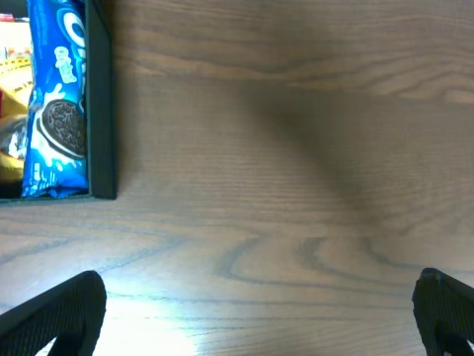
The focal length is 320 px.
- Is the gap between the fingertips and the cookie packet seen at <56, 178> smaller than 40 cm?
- Yep.
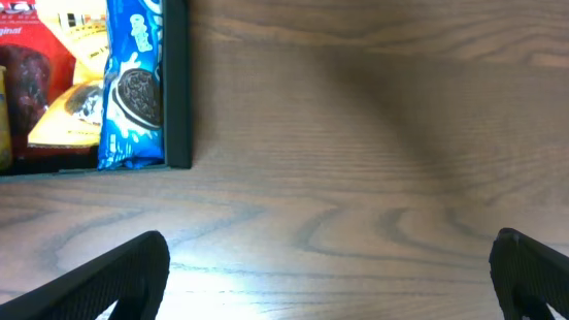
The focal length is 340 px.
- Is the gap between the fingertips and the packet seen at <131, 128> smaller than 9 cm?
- Nope.
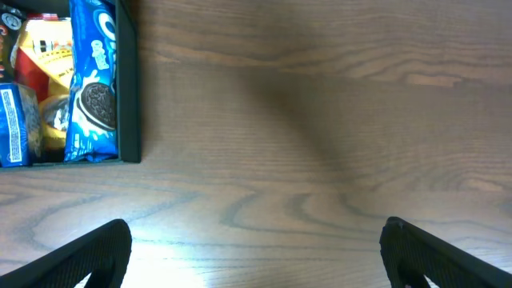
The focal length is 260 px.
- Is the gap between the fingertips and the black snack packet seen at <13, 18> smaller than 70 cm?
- Yep.
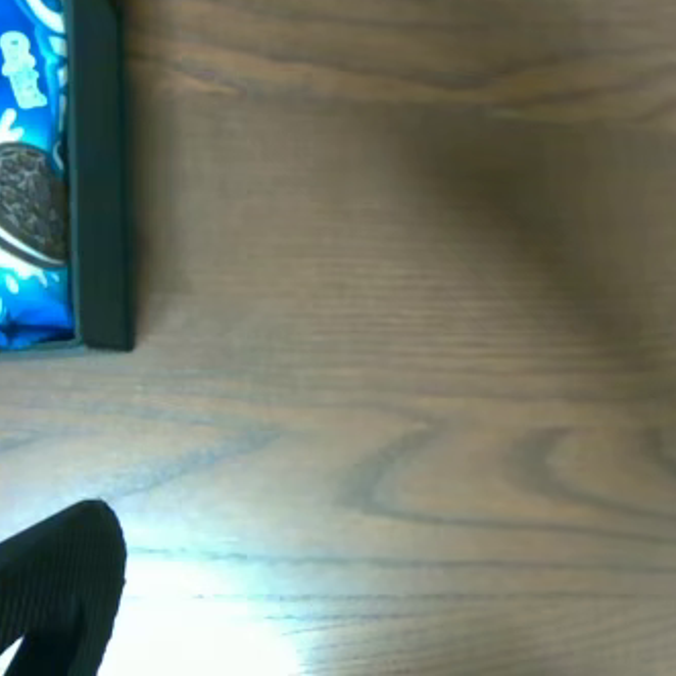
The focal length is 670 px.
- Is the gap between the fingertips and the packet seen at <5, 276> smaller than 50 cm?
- Yep.
